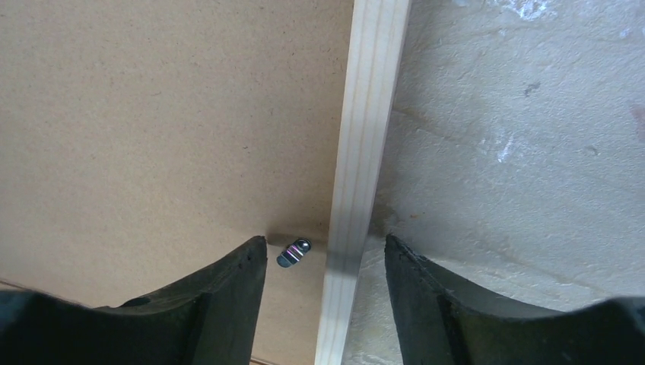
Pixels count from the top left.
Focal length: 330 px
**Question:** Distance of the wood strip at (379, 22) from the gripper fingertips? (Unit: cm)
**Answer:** 9.2 centimeters

